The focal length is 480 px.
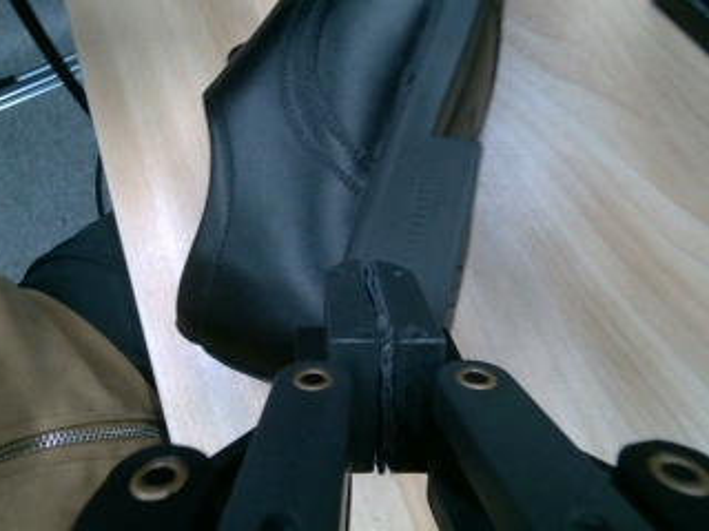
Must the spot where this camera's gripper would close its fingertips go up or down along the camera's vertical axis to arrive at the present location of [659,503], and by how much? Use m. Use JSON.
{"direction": "down", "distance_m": 0.019}

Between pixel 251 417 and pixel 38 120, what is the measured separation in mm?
1148

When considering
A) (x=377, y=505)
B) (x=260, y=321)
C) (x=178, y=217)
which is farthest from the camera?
(x=178, y=217)

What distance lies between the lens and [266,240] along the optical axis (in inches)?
5.53

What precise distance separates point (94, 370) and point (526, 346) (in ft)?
0.713

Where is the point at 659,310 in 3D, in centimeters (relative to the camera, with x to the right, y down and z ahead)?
(12.4, 1.9, 20.2)

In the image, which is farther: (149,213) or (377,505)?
(149,213)

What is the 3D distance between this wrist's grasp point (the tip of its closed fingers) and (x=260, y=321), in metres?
0.042

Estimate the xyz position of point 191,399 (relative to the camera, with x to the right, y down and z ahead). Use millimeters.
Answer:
(-72, 59, 208)

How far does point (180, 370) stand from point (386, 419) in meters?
0.159

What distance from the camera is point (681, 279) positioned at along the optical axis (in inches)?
8.11

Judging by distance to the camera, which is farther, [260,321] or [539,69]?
[539,69]

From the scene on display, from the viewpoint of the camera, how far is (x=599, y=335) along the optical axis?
20.1cm

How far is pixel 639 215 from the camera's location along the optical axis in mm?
218

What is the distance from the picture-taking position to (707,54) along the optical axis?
0.801 feet

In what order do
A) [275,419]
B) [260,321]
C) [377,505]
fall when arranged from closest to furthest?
[275,419] → [260,321] → [377,505]

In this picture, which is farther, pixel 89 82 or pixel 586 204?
pixel 89 82

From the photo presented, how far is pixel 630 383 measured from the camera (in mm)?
193

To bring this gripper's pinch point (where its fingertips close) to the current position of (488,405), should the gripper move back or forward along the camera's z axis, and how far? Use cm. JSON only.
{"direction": "back", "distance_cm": 4.7}

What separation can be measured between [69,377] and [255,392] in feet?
0.345

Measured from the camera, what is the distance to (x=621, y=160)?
229 mm

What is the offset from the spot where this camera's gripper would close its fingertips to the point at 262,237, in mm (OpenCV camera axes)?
(-30, -15, 29)

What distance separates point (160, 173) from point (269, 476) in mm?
233

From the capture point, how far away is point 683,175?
223mm

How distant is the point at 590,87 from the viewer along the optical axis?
24.5 cm

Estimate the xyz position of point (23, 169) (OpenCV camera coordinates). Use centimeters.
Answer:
(-72.6, -21.1, 100.8)

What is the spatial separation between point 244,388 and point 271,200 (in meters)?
0.100
